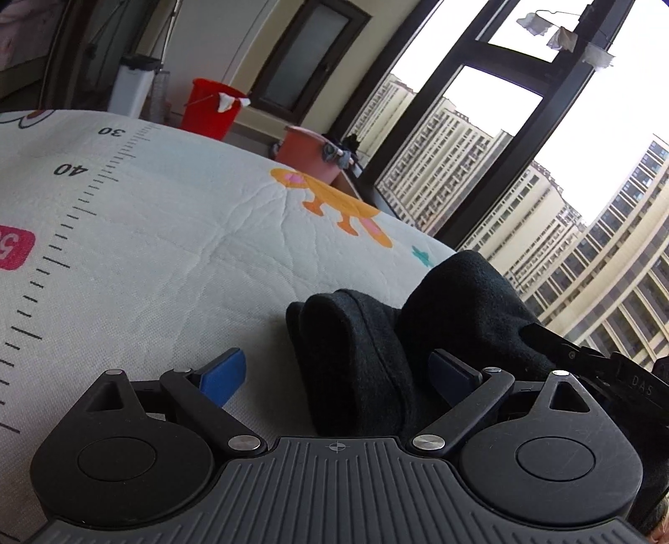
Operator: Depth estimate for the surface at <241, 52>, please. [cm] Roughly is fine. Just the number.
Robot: 155
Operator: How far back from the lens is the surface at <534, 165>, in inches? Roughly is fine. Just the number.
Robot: 36
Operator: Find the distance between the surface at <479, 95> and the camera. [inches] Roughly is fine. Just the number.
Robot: 46
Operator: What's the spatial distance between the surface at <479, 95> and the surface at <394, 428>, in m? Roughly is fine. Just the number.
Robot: 1.53
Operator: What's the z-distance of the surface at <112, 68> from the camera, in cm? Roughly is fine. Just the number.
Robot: 121
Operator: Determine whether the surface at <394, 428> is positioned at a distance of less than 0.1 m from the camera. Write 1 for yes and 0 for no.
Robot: 0
